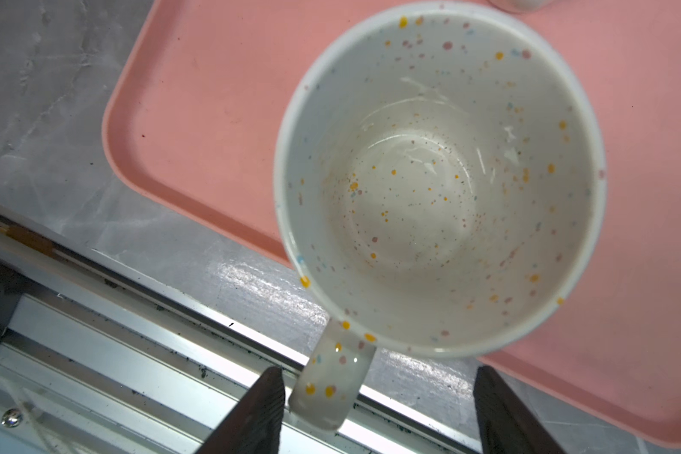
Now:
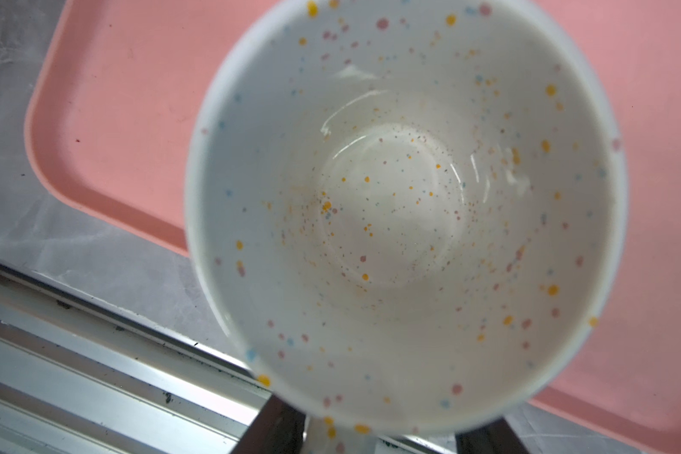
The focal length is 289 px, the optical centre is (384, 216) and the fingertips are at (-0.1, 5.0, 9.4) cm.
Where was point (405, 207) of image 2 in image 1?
[421, 205]
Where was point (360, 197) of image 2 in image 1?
[384, 186]
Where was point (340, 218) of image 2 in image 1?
[363, 199]
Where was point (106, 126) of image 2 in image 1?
[168, 124]
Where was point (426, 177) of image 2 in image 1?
[444, 183]
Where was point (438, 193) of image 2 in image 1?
[452, 200]
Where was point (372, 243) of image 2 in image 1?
[386, 228]
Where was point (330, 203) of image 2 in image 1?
[357, 184]
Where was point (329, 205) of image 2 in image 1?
[356, 186]
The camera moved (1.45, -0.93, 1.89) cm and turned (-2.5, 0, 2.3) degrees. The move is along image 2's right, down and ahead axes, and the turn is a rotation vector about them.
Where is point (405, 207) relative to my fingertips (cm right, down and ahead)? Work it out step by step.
Match in image 1: (421, 205)
Lens distortion: small
With the camera's turn undone = (421, 205) rotated by (2.5, 0, -2.3) degrees = (420, 191)
Disparity in y = 191 - 207 = -16 px
Pixels from centre = 191 - 216 = -25 px
Depth = (focal length * move down - pixels from centre * move ahead) / disparity = (289 * (-0.93) - (-25) * 1.89) / (-16) = (-268.77 - (-47.25)) / (-16) = -221.52 / (-16) = 13.8 cm
Right of the camera = (x - centre x) * depth / focal length = (405 - 384) * 13.8 / 289 = 1.0 cm
Down from the camera = (y - centre y) * depth / focal length = (207 - 216) * 13.8 / 289 = -0.4 cm
Offset = (right, down, depth) - fingertips = (1.0, -0.4, 13.8) - (-0.1, 5.0, 9.4) = (1.1, -5.4, 4.4) cm
Would the fingertips close on that exact spot? no
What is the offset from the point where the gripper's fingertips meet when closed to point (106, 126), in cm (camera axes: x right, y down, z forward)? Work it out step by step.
Match in image 1: (168, 124)
Lens distortion: small
With the camera's turn undone = (168, 124) rotated by (2.5, 0, -2.3) degrees = (161, 119)
Disparity in x = 161 - 106 = 55 px
Pixels from centre = 161 - 384 = -223 px
Depth = (focal length * move right - pixels from centre * move ahead) / disparity = (289 * 1.45 - (-223) * 1.89) / 55 = (419.05 - (-421.47)) / 55 = 840.52 / 55 = 15.3 cm
Right of the camera ~ -14.8 cm
Down from the camera ~ -4.5 cm
Offset = (right, down, depth) - fingertips = (-14.8, -4.5, 15.3) - (-0.1, 5.0, 9.4) = (-14.7, -9.5, 5.9) cm
Would the fingertips close on that exact spot? no
